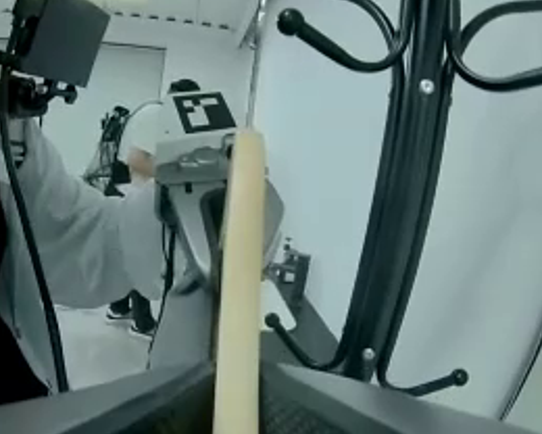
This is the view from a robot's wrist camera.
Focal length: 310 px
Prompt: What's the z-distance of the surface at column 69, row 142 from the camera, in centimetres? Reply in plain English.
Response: The surface at column 69, row 142 appears at a camera distance of 361.1 cm.

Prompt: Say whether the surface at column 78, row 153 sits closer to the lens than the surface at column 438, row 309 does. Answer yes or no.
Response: No.

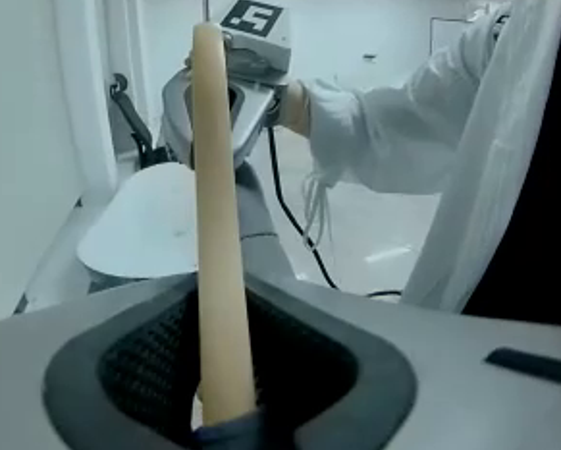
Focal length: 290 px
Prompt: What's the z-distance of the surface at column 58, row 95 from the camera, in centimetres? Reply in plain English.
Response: The surface at column 58, row 95 appears at a camera distance of 106.2 cm.

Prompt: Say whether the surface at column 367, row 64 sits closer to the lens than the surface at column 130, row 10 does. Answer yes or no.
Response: No.

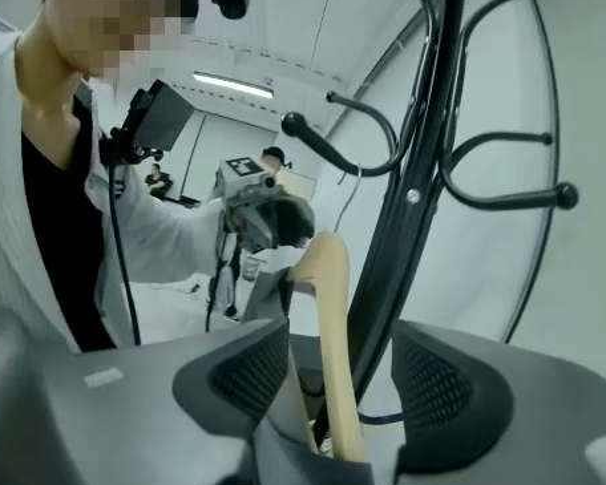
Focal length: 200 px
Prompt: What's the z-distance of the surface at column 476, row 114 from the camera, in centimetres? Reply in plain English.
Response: The surface at column 476, row 114 appears at a camera distance of 39.3 cm.

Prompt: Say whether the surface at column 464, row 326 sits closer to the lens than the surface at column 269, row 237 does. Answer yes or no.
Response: No.

